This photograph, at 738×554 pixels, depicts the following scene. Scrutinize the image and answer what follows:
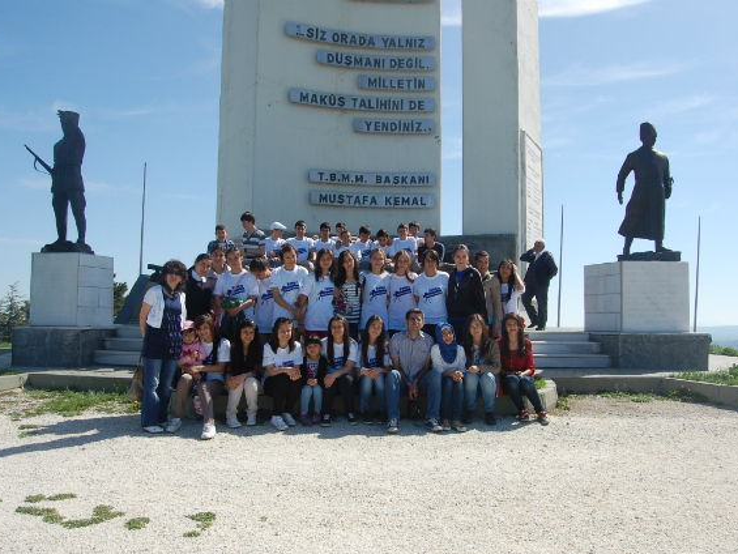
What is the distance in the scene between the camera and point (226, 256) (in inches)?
266

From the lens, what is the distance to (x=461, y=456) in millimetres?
4524

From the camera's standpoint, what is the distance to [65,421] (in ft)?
18.9

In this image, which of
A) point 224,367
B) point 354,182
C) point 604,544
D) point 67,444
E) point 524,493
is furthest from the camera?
point 354,182

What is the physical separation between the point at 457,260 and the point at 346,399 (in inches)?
68.1

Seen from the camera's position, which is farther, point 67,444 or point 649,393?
point 649,393

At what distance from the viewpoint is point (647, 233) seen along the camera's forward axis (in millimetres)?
9132

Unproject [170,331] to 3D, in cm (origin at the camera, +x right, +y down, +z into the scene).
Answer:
(-172, 47, 549)

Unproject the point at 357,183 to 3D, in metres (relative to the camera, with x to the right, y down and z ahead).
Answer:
(-0.23, -1.85, 12.47)

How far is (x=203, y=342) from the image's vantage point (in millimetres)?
5860

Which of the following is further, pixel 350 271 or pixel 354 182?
pixel 354 182

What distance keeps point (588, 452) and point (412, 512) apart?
1885 millimetres

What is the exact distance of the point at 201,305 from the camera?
6.28m

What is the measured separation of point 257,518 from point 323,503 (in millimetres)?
392

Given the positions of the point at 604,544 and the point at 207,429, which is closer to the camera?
the point at 604,544

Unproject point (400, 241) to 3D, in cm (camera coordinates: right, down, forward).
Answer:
(47, -54, 947)

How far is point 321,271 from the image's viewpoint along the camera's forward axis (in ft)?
20.7

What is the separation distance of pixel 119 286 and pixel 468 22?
66.8 ft

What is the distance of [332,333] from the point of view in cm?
584

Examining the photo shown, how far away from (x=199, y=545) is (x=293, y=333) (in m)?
2.99

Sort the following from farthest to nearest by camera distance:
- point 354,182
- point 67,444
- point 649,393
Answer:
point 354,182, point 649,393, point 67,444

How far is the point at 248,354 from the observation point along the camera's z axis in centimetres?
584

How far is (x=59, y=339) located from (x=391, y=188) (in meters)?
6.54
